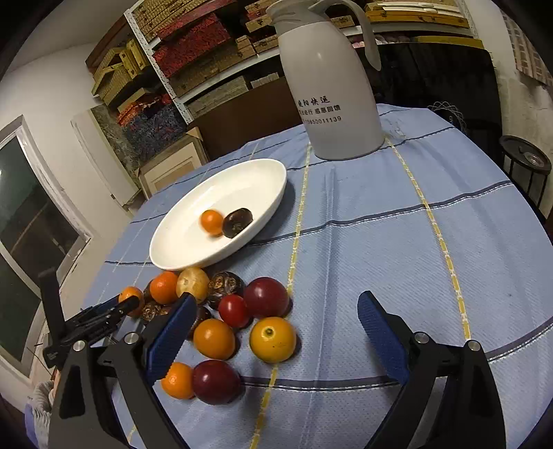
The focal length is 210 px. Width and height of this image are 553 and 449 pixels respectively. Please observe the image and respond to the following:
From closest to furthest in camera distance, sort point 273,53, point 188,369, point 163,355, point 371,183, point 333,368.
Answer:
1. point 163,355
2. point 333,368
3. point 188,369
4. point 371,183
5. point 273,53

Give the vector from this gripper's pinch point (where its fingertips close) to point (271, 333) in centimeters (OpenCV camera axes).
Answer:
(-0.6, 3.2, 0.7)

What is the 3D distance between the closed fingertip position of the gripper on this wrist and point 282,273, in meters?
0.088

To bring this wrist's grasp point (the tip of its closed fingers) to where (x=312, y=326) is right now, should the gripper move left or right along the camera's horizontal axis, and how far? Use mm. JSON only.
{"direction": "right", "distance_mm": 27}

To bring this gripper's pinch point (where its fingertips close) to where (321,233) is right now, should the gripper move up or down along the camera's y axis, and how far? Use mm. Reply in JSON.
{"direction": "up", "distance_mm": 38}

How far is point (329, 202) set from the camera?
26.2cm

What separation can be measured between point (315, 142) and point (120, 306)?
39.6cm

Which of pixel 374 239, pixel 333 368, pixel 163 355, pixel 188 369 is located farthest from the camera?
pixel 374 239

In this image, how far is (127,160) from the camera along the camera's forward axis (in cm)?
126.6

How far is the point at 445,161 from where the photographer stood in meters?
0.212

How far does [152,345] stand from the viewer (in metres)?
0.067

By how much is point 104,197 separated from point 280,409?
161.1 cm

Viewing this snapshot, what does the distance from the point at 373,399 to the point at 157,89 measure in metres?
2.108

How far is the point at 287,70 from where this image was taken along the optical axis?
266 mm

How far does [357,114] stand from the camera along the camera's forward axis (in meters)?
0.270

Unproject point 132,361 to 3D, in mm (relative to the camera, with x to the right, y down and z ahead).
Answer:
(-53, 46, 54)

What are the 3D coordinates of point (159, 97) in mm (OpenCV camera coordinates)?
(-961, -1118, 1261)

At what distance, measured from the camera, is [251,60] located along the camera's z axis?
2.699ft

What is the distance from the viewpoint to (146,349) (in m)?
0.063

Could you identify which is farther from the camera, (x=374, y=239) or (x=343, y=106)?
(x=343, y=106)

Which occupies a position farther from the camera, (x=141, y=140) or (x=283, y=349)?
(x=141, y=140)

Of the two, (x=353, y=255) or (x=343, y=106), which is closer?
(x=353, y=255)

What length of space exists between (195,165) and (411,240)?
1.274 meters

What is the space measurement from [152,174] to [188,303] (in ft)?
5.015

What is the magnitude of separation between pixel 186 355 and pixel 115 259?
444mm

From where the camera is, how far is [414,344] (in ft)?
0.207

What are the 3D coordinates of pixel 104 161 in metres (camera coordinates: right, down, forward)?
(-1.251, -0.536, 1.081)
